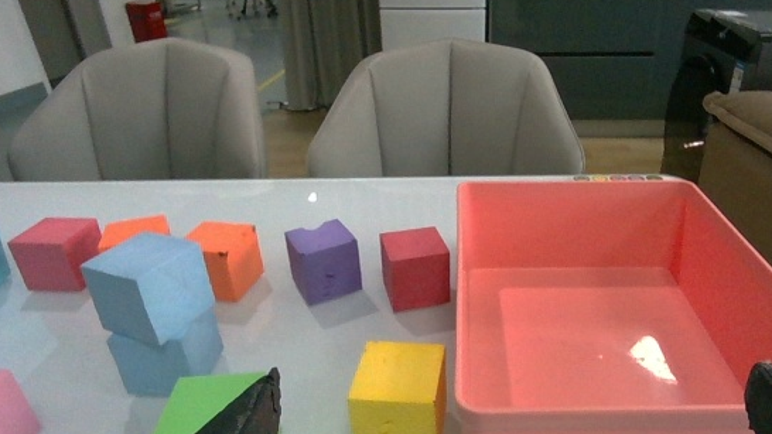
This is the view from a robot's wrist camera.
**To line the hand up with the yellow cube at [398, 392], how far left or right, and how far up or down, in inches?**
Needs 1.6 in left and 7.8 in down to point at the yellow cube at [398, 392].

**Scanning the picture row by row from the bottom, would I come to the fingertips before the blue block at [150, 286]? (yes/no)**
Yes.

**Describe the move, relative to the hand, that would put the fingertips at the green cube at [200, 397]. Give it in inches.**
Approximately 6.8 in left, 7.9 in down and 8.0 in forward.

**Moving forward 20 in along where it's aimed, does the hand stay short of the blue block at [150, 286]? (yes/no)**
no

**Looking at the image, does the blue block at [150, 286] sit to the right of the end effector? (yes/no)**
no

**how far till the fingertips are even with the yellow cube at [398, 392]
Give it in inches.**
8.1 in more.

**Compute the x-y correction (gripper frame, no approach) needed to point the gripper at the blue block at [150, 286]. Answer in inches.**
In the gripper's own frame, pointing the fingers straight at the blue block at [150, 286] calls for a shift of 8.9 in left and 6.1 in down.

